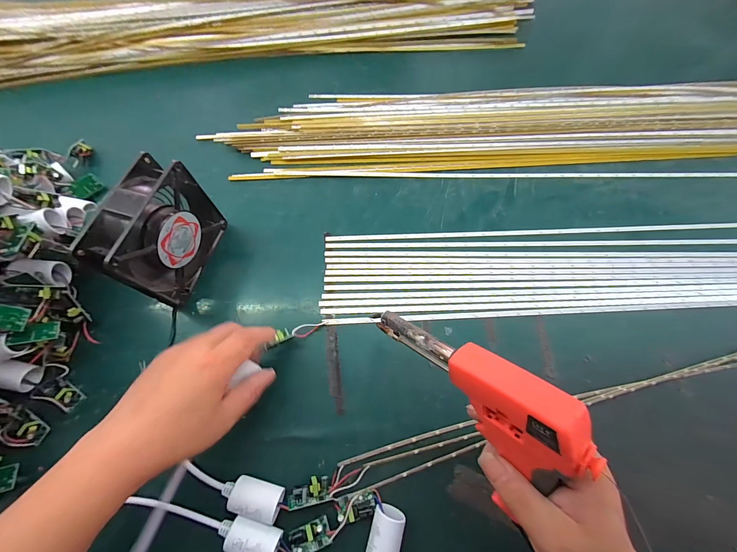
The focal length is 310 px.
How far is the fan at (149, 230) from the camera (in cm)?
33.2
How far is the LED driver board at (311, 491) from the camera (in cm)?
28.5
